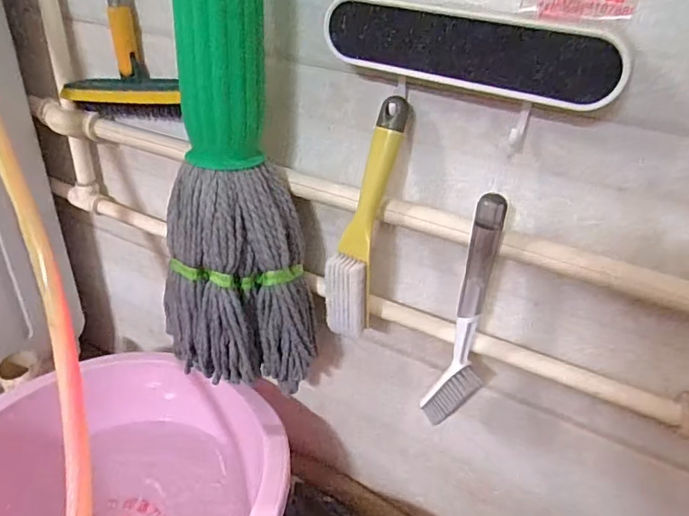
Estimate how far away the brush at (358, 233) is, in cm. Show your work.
Opposite edges: (387, 97), (340, 335)
Physical span across the line of sight ≈ 22.2 cm
Span in pixels = sqrt((387 - 340)^2 + (335 - 97)^2) = 243 px
Focal length ≈ 510 px
Distance from the camera = focal length * physical span / span in pixels = 510 * 22.2 / 243 = 46.6 cm
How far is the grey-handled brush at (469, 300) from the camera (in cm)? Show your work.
Opposite edges: (503, 195), (437, 425)
Physical span across the line of sight ≈ 21.2 cm
Span in pixels = sqrt((503 - 437)^2 + (425 - 195)^2) = 239 px
Distance from the camera = focal length * physical span / span in pixels = 510 * 21.2 / 239 = 45.2 cm
